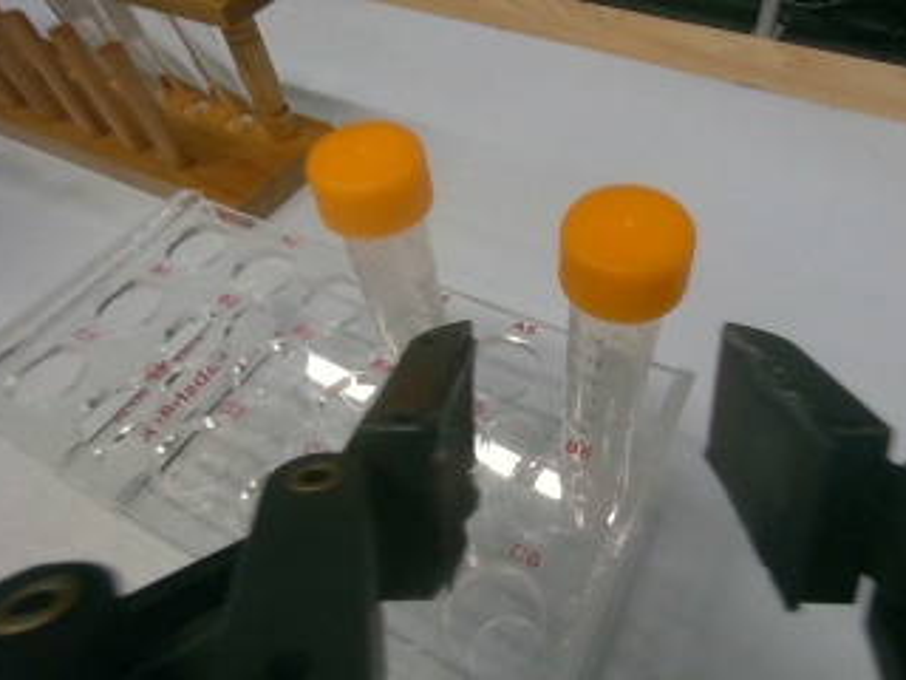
Question: Tallying items from right to left across the image, does the orange cap at (366,162) get tallied before the orange-capped tube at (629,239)?
A: no
B: yes
Answer: A

Question: Which direction should a lid resting on the orange-capped tube be shifted in the image to cover the orange cap at (366,162) instead, right or left?
A: right
B: left
Answer: B

